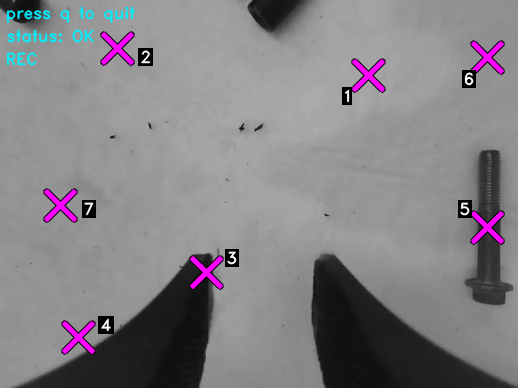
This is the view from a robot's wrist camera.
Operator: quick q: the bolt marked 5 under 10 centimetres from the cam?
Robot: No.
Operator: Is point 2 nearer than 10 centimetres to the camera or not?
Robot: No.
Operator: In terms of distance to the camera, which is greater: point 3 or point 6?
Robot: Point 6.
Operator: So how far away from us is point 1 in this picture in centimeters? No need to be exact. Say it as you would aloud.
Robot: Twenty-one centimetres.
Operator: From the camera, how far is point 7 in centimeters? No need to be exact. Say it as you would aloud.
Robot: Twenty-two centimetres.
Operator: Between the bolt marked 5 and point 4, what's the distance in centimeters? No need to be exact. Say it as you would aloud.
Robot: Twenty-two centimetres.
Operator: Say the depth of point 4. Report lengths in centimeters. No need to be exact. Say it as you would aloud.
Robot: Twenty-two centimetres.
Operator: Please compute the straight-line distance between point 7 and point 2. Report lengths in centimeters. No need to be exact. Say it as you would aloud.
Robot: Nine centimetres.
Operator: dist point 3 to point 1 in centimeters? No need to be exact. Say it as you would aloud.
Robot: Fourteen centimetres.
